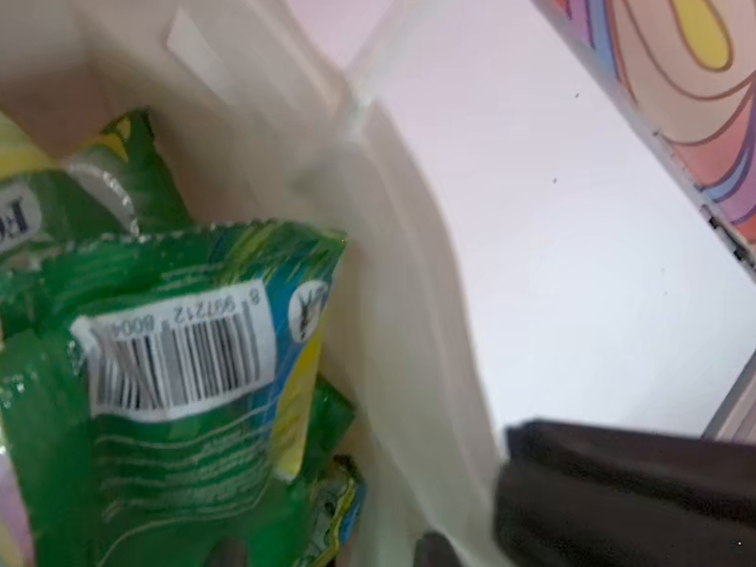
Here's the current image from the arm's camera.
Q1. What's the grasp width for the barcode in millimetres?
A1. 20 mm.

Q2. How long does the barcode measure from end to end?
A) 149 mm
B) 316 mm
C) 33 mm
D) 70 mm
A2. C) 33 mm

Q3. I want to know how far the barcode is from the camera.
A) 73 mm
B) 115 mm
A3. B) 115 mm

